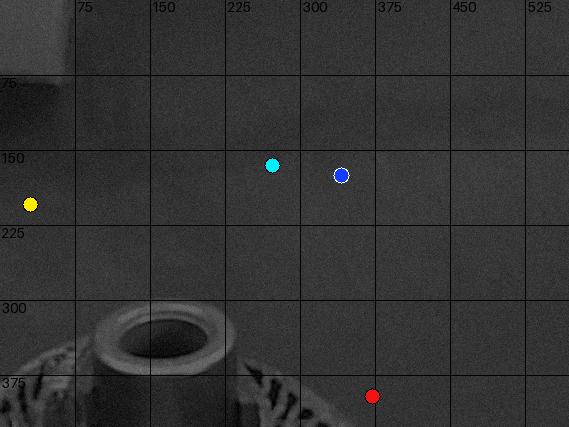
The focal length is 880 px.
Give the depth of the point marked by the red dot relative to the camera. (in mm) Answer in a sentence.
I'd estimate 227 millimeters.

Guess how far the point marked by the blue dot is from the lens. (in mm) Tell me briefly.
Looks like 258 millimeters.

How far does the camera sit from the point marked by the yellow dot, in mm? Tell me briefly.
227 millimeters, roughly.

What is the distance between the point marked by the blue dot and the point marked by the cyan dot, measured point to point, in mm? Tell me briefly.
~20 millimeters

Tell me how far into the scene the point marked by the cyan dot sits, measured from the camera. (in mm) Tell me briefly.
Roughly 253 millimeters.

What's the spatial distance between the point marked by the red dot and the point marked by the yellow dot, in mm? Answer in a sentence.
It's about 102 millimeters.

